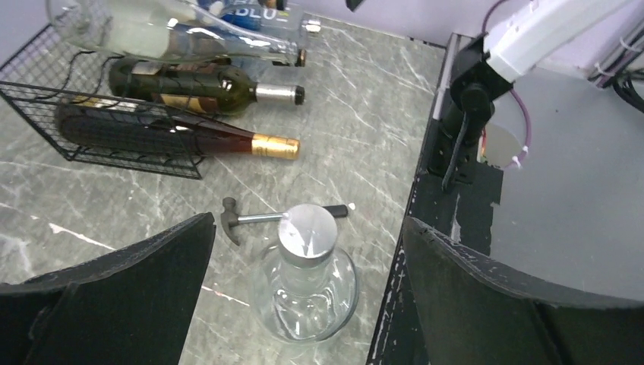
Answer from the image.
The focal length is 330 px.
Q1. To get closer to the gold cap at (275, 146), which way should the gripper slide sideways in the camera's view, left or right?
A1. left

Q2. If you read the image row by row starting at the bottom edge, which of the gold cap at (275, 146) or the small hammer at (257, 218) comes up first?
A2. the small hammer

